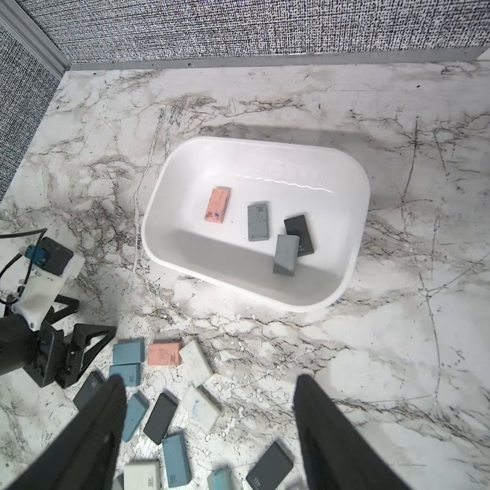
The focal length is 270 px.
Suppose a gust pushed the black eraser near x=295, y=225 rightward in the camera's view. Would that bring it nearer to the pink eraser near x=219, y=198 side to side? no
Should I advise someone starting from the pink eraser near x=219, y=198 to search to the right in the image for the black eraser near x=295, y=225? yes
